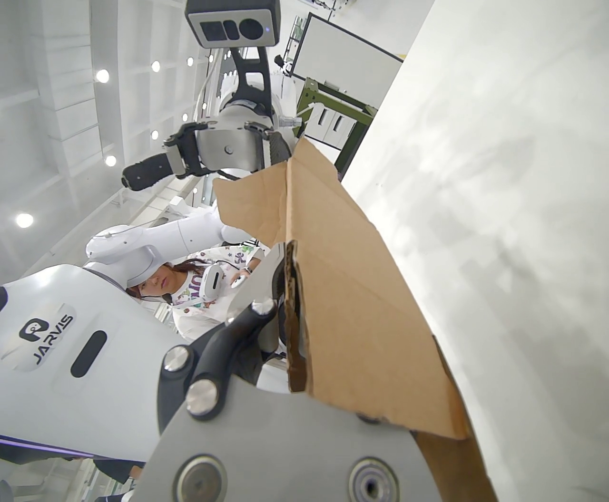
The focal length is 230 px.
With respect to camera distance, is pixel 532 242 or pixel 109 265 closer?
pixel 532 242

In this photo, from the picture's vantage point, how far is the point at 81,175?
3.861 m

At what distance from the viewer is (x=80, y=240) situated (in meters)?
3.997

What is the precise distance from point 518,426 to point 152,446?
489mm

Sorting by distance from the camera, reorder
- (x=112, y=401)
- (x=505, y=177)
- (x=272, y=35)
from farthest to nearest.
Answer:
(x=112, y=401), (x=505, y=177), (x=272, y=35)

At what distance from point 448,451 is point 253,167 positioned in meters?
0.224

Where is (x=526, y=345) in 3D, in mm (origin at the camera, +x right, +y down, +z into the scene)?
(167, 83, 152)

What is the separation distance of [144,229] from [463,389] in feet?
2.006

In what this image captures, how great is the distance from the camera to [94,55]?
361.0 cm

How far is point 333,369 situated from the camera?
0.206 ft

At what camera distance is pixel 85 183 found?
396.4cm

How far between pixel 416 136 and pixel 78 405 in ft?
2.093

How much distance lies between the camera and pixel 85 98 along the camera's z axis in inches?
142.85

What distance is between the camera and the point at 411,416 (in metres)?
0.060

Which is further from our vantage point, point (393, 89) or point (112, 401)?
point (393, 89)

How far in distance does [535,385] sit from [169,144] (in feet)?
1.090

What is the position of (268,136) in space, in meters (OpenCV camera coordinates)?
(-0.026, -0.079, 0.182)

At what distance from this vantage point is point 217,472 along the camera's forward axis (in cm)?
4.3

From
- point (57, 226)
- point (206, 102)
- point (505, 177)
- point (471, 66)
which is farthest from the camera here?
point (206, 102)

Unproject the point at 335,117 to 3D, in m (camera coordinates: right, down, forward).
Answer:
(0.231, -0.784, 1.509)

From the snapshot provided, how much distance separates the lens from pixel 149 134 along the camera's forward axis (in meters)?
4.964

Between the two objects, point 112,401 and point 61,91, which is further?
point 61,91

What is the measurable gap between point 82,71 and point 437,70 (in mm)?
5490
